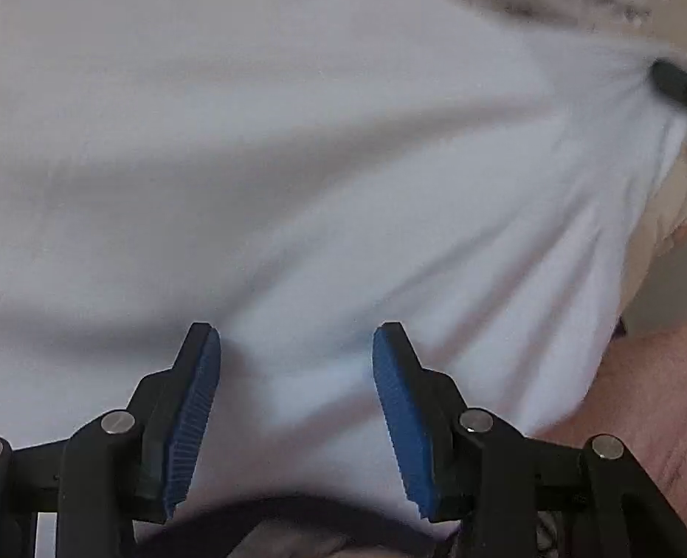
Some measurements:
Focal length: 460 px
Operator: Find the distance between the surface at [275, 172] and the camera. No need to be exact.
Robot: Looks like 15 centimetres.
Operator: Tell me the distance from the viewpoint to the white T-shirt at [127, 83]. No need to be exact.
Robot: Roughly 14 centimetres from the viewpoint.
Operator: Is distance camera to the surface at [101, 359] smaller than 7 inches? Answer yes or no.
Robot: Yes.
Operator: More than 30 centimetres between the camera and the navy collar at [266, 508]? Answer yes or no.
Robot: No.
